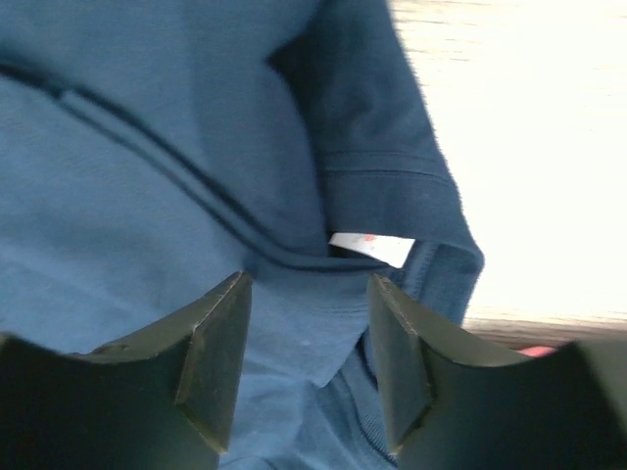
would sliding the white neck label at (390, 250) to the right take it further from the gripper?
[A] Yes [B] No
[A] Yes
Say whether the white neck label at (390, 250) appears up or down from the navy shirt at (190, 142) in the image.
[A] down [B] up
[A] down
If the gripper were moved to the right, would it end up farther from the navy shirt at (190, 142)?
[A] No [B] Yes
[B] Yes
